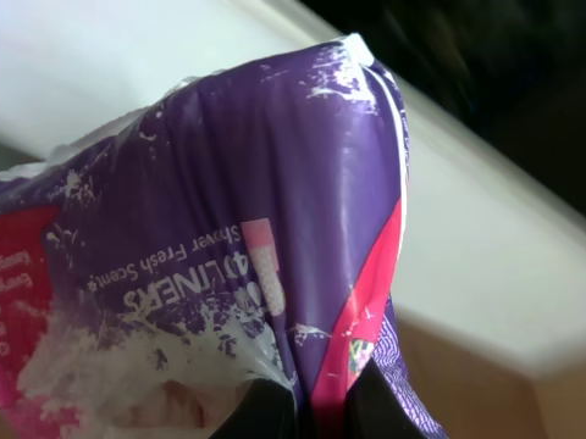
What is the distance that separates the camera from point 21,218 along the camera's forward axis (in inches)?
4.42

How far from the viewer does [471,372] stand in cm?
87.4

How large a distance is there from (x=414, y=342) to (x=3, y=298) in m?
0.81

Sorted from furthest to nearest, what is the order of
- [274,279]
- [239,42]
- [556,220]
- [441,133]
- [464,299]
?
[464,299]
[556,220]
[441,133]
[239,42]
[274,279]

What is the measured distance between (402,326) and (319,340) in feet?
2.64

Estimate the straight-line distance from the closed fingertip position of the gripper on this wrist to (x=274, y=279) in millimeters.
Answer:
28

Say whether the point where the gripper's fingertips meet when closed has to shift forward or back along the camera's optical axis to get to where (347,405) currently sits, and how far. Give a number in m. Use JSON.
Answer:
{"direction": "back", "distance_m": 0.028}

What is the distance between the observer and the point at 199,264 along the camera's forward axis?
0.290 feet

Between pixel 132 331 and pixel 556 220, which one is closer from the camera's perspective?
pixel 132 331

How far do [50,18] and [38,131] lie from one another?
15.6 cm

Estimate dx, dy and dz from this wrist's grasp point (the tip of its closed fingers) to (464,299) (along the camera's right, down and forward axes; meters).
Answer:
(0.361, 0.136, 0.727)

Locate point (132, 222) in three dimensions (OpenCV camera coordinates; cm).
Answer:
(-3.7, 0.1, 9.5)

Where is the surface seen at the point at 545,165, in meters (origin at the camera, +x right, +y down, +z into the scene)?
(0.512, -0.110, 0.772)

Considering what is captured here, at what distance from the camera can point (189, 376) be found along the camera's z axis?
9.3 cm

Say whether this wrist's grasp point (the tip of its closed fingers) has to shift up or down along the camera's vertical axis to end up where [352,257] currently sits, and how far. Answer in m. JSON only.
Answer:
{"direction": "up", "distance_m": 0.026}

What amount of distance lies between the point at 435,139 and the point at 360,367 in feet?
1.59

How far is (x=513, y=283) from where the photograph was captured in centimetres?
77.1

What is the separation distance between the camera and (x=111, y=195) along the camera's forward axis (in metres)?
0.10

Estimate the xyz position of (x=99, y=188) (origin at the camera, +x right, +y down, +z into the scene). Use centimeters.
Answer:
(-4.8, -0.8, 10.1)

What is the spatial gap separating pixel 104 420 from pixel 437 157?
1.671 feet

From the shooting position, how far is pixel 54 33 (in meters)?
0.41

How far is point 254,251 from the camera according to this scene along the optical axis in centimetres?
8.2

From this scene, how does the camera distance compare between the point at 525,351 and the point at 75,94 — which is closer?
the point at 75,94

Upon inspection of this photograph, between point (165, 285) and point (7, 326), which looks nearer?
point (165, 285)

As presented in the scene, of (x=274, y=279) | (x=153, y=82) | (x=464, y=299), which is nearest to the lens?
(x=274, y=279)

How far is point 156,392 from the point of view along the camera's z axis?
0.324 ft

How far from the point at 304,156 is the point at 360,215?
1.7 centimetres
